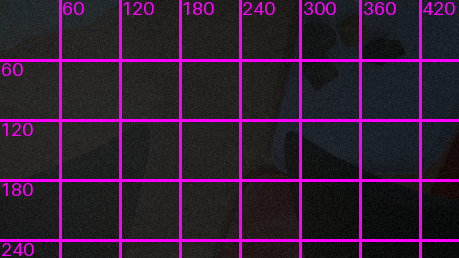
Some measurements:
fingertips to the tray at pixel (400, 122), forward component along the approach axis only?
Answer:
~0.115 m
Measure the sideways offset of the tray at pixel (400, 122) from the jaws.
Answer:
0.207 m to the right
